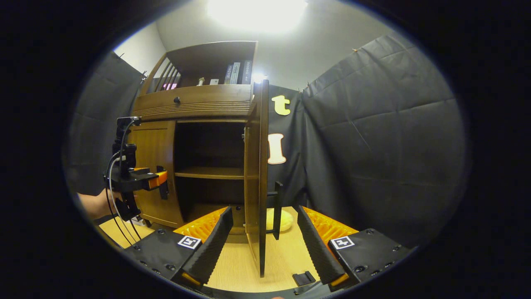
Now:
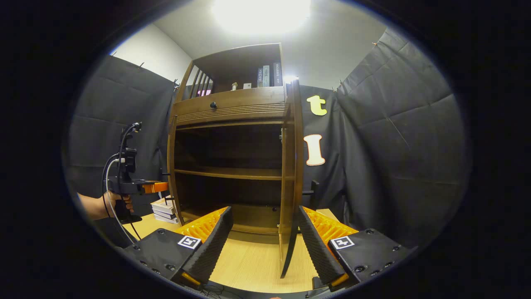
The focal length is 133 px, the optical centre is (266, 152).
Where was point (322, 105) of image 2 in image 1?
[287, 105]
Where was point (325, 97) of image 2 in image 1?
[290, 98]
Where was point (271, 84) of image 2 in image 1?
[239, 81]
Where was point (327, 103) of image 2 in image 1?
[292, 103]
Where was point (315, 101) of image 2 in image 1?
[279, 101]
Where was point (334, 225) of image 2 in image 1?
on the gripper
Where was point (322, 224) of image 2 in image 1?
on the gripper
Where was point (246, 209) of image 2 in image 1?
hidden
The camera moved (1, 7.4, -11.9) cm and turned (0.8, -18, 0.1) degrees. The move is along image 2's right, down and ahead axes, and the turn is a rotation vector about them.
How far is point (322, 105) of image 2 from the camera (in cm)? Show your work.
Match in image 1: (287, 105)
Lens distortion: too large to triangulate
Depth by eye ≈ 123.8 cm
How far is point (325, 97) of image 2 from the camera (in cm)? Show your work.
Match in image 1: (290, 98)
Lens distortion: too large to triangulate
Depth by eye ≈ 123.6 cm
